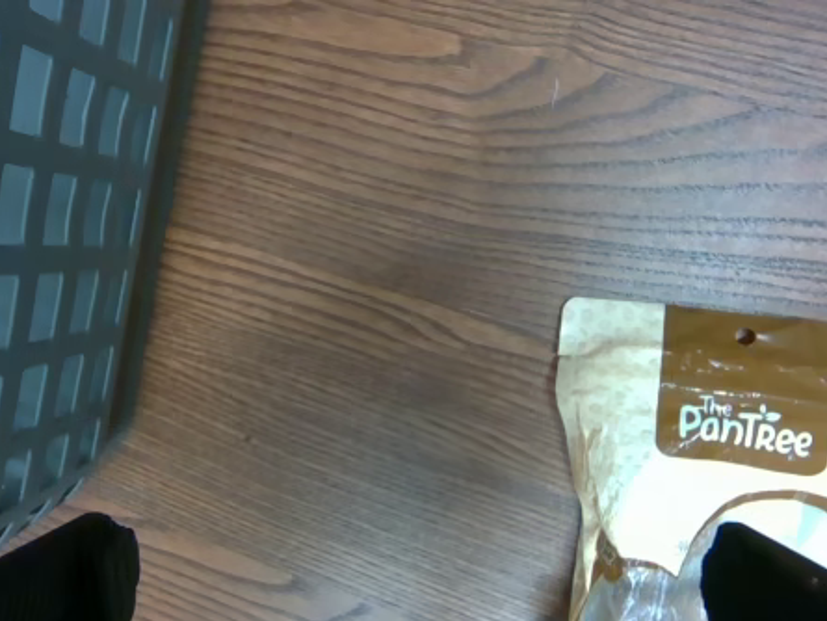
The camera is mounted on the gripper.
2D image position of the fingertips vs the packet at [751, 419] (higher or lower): lower
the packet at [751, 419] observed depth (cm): 24.6
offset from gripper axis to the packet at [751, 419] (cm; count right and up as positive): (13.9, -6.7)
